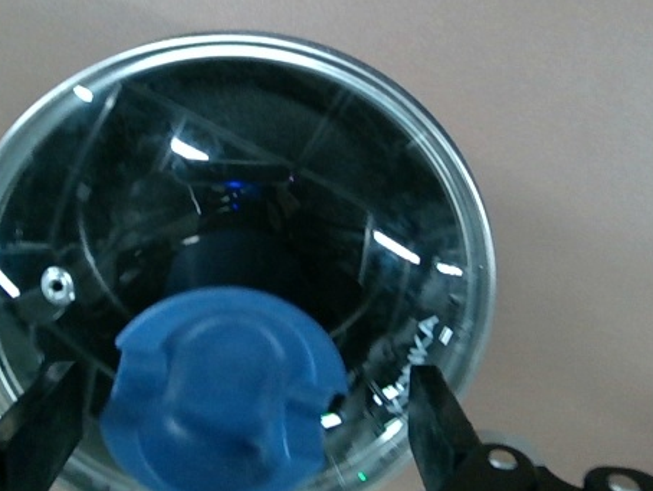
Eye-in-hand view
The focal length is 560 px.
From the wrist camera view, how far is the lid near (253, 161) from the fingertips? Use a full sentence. The distance from the fingertips to the lid near (253, 161) is 6.5 cm.
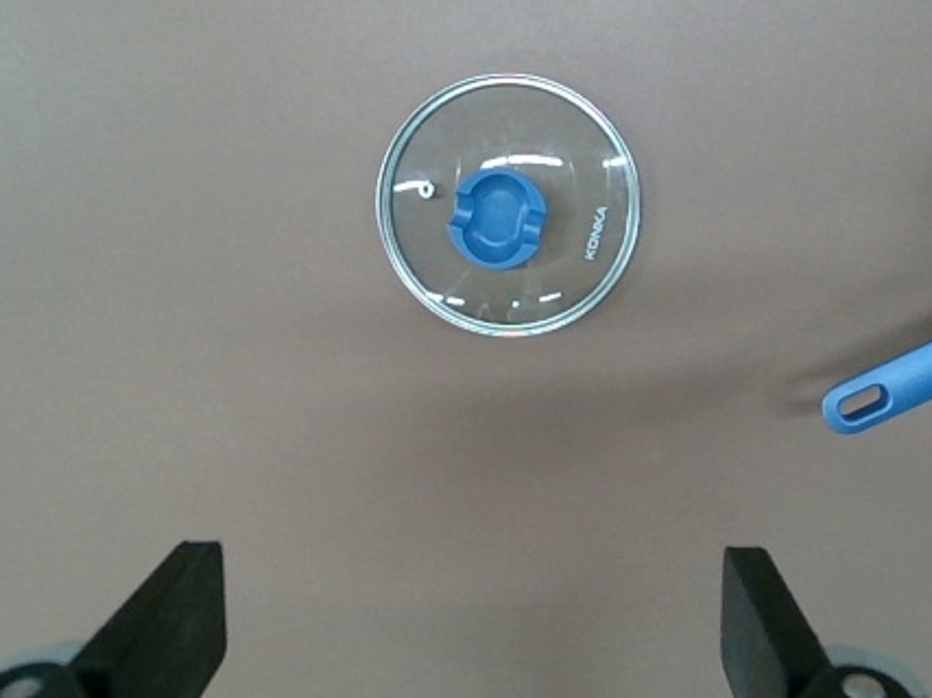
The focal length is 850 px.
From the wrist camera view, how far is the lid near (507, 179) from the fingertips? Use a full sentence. The distance from the fingertips to the lid near (507, 179) is 34.6 cm.
